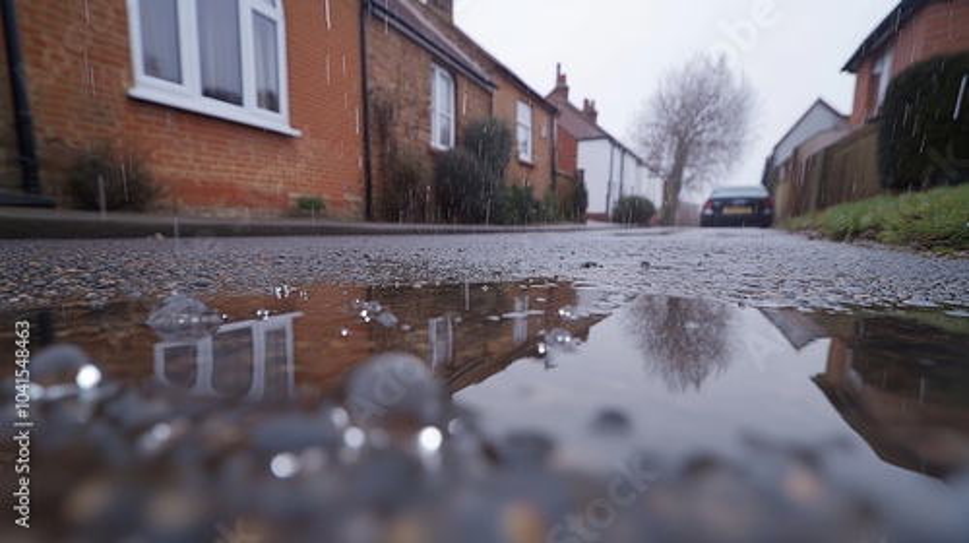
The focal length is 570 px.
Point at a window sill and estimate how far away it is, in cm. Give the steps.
Pixel: (214, 111)
Endpoints: (128, 90), (301, 132)
Apparent span = sqrt((301 - 128)**2 + (132 - 90)**2) = 178 px
Real span ~ 150.0 cm
Distance = focal length * real span / apparent span = 570 * 150.0 / 178 = 480.3 cm
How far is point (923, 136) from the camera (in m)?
5.405
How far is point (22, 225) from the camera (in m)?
3.379
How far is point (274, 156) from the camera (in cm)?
557.8
